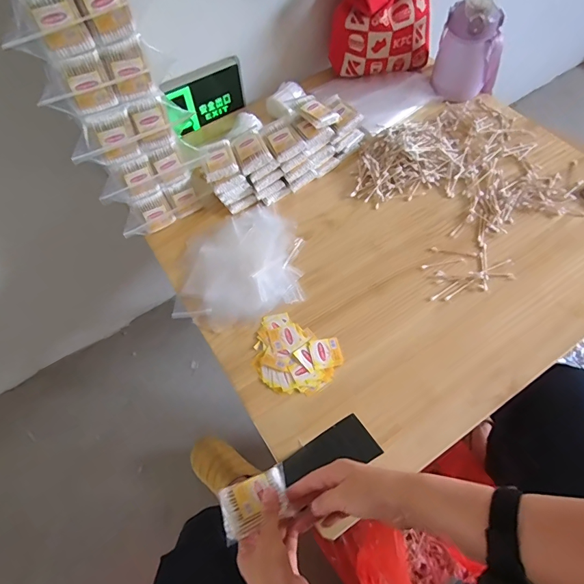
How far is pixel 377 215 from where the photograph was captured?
72.6 cm

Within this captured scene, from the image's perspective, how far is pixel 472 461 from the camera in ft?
2.79

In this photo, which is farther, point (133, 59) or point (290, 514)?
point (133, 59)

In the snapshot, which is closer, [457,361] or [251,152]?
[457,361]

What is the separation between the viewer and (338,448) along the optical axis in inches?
21.13

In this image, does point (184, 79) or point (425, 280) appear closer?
point (425, 280)

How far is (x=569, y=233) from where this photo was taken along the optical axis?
26.82 inches

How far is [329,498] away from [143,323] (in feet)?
3.08

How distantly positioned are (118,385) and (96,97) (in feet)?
2.68

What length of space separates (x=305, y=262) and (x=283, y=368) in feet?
0.61

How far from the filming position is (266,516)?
469 mm

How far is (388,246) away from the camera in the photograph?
0.69 m

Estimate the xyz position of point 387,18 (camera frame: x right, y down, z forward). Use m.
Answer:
(0.196, -0.561, 0.832)

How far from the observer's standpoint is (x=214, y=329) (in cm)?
63.6

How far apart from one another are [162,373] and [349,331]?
2.354ft

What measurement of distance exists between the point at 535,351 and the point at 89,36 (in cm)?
72.6

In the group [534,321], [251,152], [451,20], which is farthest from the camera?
[451,20]

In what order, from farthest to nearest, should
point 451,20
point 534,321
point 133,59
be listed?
1. point 451,20
2. point 534,321
3. point 133,59

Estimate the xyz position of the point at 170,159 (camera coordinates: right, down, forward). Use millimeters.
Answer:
(-198, -216, 661)

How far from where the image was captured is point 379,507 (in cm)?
39.9

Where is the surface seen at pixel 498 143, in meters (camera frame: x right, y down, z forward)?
(0.405, -0.291, 0.796)

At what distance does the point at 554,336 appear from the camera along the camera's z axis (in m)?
0.59

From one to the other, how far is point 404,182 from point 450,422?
0.43m
